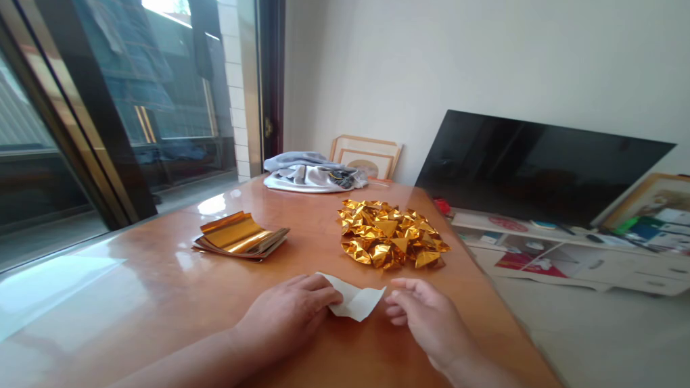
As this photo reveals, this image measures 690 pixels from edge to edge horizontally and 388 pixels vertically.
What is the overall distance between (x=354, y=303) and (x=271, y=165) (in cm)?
88.3

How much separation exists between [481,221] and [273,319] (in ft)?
5.233

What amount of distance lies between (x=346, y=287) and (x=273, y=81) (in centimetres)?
139.8

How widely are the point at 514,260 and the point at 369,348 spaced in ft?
6.252

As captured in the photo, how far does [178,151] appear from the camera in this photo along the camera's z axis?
113.6cm

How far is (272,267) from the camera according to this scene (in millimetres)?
392

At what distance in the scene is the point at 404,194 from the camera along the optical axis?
1.459m

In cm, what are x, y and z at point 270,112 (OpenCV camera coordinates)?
(-42.2, -60.3, 134.3)

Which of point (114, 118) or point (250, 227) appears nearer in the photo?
point (250, 227)

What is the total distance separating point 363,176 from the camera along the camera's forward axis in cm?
116.7

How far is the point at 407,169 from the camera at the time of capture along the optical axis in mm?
1521

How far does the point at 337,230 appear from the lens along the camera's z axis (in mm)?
583

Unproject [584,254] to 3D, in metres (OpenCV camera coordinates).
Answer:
(1.663, 0.554, 1.370)

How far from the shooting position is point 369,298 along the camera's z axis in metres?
0.307

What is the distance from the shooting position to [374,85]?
56.91 inches

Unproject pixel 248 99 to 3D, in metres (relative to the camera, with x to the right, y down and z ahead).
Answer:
(-0.516, -0.663, 1.286)

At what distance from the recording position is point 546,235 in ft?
4.368

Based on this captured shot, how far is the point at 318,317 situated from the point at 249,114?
1.448 metres

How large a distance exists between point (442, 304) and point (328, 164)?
0.895m
